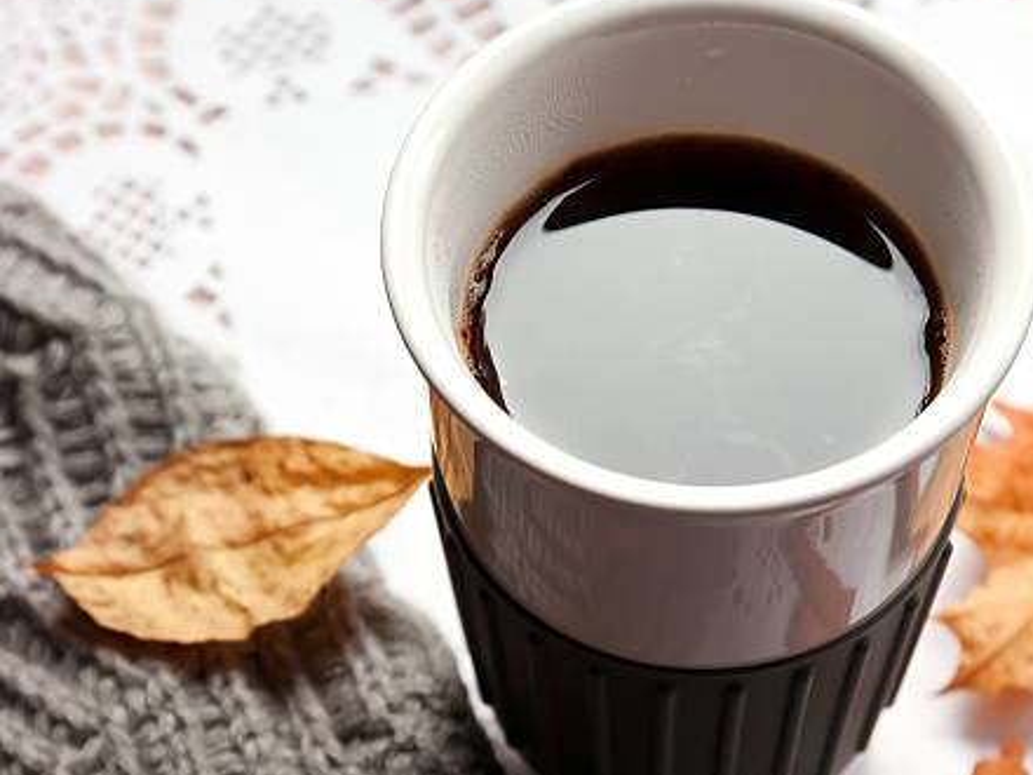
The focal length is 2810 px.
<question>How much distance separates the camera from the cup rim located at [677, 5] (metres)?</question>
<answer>0.43 metres or so.</answer>
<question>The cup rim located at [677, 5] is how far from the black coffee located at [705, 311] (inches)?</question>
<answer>~2 inches</answer>
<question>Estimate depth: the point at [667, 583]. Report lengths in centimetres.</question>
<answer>The depth is 42 centimetres.</answer>
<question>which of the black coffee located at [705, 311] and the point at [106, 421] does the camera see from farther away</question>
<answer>The point at [106, 421] lies farther out.</answer>
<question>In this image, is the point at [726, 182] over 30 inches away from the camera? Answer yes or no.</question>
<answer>No</answer>
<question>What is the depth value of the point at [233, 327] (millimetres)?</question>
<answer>Somewhere near 537 millimetres.</answer>
